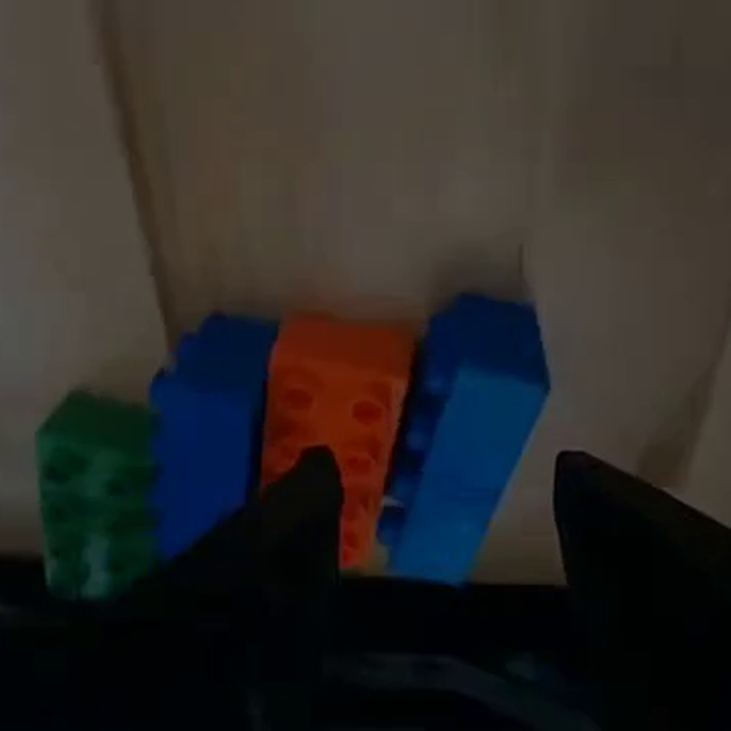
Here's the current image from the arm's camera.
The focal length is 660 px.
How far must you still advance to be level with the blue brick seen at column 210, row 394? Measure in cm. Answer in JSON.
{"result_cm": 3.0}
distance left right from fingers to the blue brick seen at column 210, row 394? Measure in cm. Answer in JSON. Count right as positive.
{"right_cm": -4.9}
